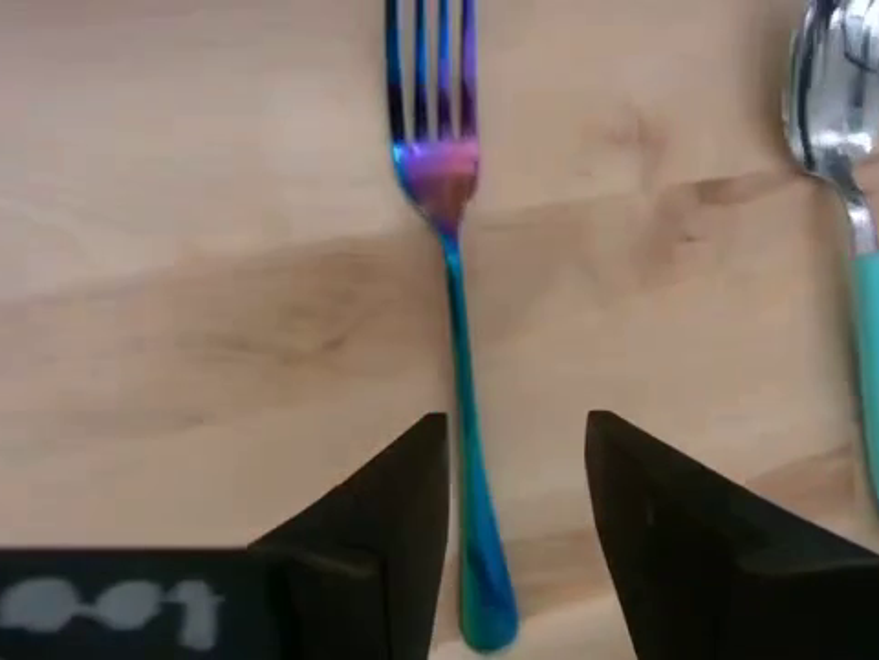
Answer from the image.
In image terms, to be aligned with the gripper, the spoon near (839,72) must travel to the left.
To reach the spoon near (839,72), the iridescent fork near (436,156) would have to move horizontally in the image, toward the right.
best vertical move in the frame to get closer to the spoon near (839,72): up
